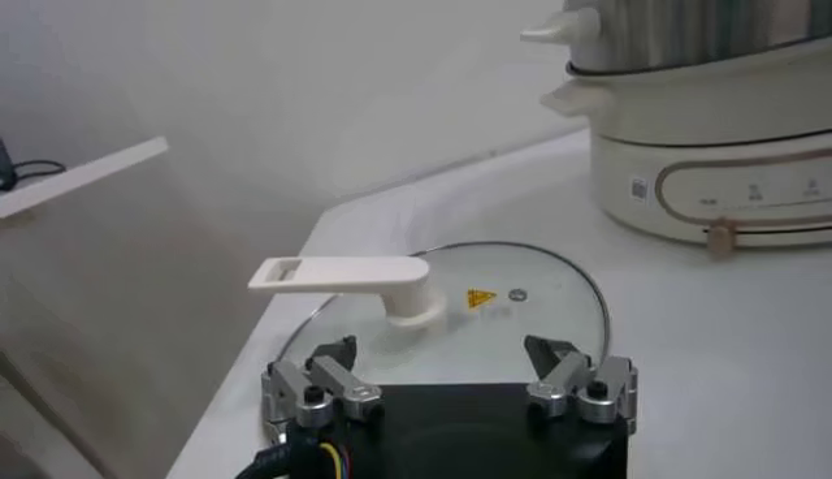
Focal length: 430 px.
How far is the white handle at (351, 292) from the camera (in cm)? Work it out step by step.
Physical span ≈ 13.5 cm
Endpoints: (269, 292), (440, 292)
Span in pixels = 440 − 269 = 171 px
Distance = focal length × physical span / span in pixels = 430 × 13.5 / 171 = 33.9 cm
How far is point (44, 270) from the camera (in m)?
0.869
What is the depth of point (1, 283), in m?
0.883
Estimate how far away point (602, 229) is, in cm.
42.7
